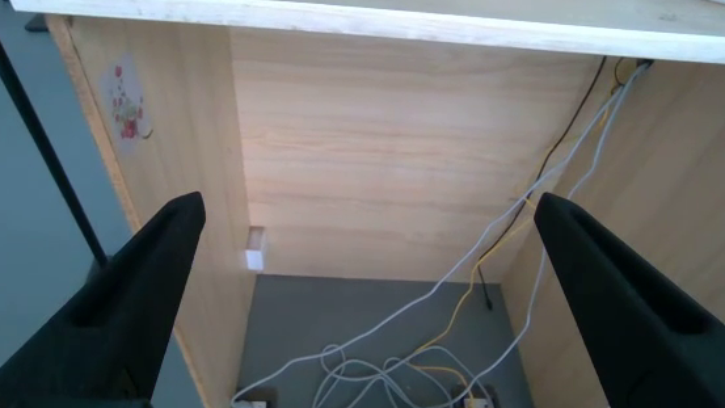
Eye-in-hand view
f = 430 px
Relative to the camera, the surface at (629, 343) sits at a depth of 9.3 centimetres.
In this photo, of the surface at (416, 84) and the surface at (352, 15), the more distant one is the surface at (416, 84).
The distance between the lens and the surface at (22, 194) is 116.0 centimetres.
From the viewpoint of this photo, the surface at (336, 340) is 112.4 centimetres away.
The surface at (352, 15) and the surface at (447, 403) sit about 101.9 centimetres from each other.
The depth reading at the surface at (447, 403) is 105.0 centimetres.
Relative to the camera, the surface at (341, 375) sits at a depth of 106.3 centimetres.
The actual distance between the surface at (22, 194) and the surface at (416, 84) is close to 109.1 centimetres.
